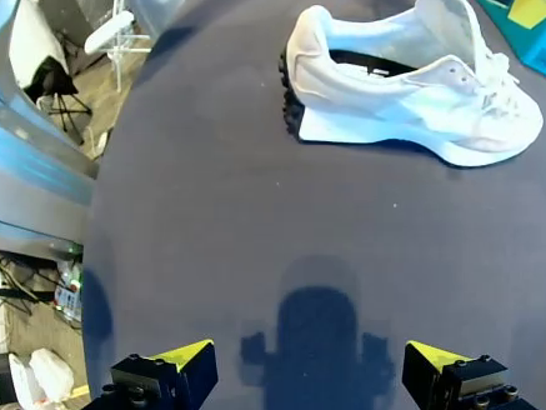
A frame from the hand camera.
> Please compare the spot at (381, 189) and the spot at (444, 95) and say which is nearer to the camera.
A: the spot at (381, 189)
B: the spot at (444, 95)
B
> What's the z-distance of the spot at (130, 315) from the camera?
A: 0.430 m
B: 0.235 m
B
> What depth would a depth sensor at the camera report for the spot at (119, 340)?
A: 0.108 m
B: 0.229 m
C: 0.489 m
B
